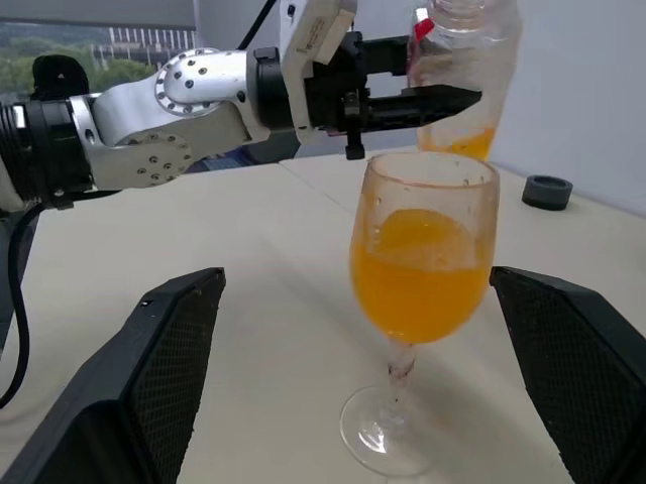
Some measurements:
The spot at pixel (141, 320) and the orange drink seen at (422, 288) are 123 mm apart.
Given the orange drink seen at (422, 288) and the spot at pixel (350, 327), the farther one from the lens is the spot at pixel (350, 327).
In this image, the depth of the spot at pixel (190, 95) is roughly 236 mm.
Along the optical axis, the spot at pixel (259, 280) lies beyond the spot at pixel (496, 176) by 230 mm.
